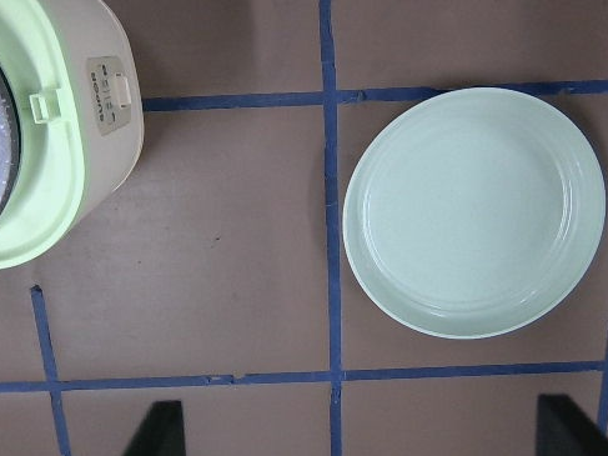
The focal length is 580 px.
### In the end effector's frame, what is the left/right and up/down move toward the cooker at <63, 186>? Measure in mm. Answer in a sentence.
The alignment correction needed for the cooker at <63, 186> in the gripper's frame is 138 mm left and 53 mm up.

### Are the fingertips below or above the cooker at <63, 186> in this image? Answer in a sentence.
The fingertips appear below the cooker at <63, 186> in the image.

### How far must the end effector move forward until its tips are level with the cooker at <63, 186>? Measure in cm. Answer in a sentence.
The cooker at <63, 186> lies ahead of the gripper tips, along the gripper axis, by 13.6 cm.

